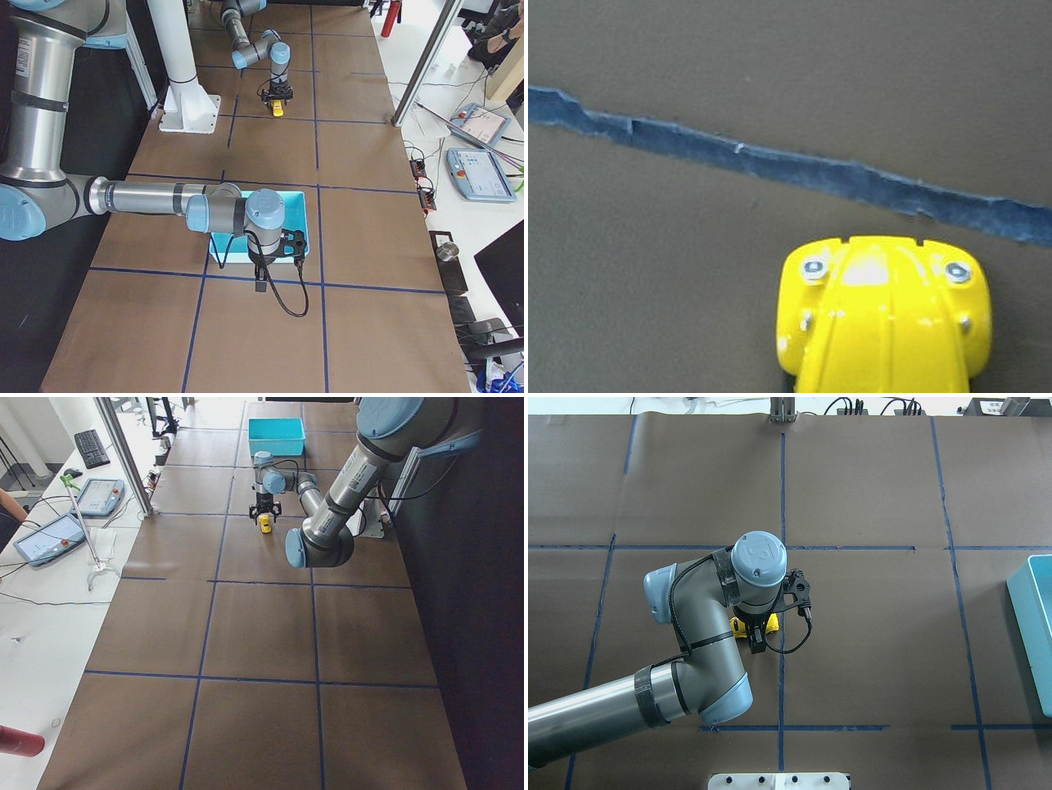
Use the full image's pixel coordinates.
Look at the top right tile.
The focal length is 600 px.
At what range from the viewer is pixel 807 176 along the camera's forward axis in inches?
5.78

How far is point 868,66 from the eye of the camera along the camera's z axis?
0.460ft

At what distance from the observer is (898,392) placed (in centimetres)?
12.6

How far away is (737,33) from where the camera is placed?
0.463 feet

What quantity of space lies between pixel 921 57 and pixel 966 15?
14 millimetres

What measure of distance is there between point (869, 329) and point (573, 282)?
0.08 meters

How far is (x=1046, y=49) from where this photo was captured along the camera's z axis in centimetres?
13.6

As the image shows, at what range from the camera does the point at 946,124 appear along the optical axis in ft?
0.46

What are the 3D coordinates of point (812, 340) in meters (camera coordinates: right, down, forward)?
(0.005, 0.031, 0.132)

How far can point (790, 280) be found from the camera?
5.42 inches

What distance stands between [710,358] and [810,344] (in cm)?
3.8

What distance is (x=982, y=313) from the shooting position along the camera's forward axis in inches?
5.09

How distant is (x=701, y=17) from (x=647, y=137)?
0.104ft

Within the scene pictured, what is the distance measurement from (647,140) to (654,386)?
0.209ft

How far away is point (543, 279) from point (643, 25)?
6.9cm

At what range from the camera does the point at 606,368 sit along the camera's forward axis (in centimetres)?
16.2

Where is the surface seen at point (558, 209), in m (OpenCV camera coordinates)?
(-0.057, 0.003, 0.154)

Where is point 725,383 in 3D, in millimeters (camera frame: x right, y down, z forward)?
(-16, 48, 160)
